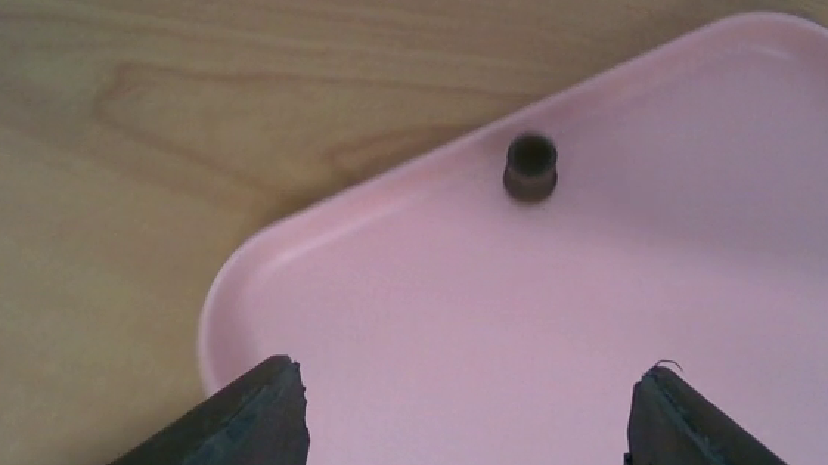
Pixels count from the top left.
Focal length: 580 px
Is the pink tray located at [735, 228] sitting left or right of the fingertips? right
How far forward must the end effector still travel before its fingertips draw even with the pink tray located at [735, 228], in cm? 8.6 cm
